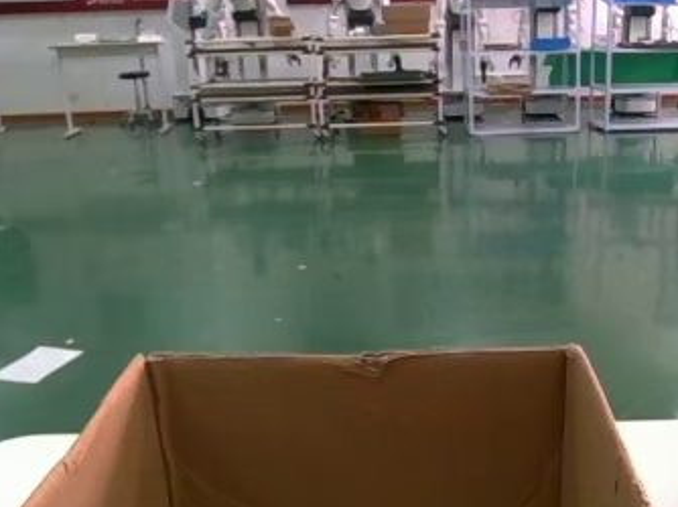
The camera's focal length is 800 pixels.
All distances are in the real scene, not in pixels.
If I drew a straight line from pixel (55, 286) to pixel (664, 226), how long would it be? My estimate is 2744 millimeters.
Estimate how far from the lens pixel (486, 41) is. Depth: 6116 millimeters.
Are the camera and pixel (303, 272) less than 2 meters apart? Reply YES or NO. NO
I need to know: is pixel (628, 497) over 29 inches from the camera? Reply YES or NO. NO
